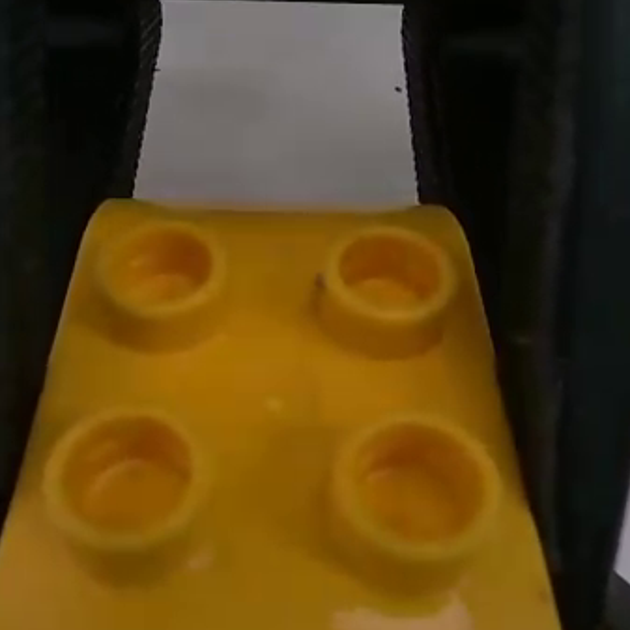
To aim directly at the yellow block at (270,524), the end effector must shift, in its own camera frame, up.
